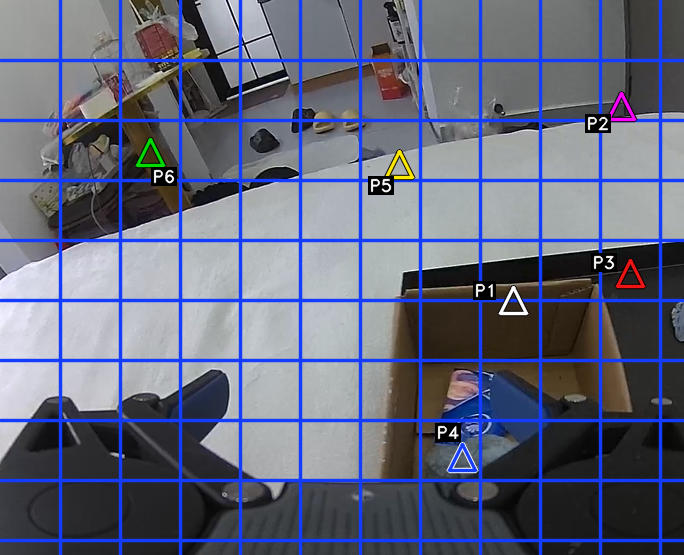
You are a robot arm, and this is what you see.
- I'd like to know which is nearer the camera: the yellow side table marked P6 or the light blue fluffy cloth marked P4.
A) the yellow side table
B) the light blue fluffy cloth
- B
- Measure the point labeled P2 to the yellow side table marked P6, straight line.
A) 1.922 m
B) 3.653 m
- A
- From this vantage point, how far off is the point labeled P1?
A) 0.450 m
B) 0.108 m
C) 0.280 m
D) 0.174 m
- C
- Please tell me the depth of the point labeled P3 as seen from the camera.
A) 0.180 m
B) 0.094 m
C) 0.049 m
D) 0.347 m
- D
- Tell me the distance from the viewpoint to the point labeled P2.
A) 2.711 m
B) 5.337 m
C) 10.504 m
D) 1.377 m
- D
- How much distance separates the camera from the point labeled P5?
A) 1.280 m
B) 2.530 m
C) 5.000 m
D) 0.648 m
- D
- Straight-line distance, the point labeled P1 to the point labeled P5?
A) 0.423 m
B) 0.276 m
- A
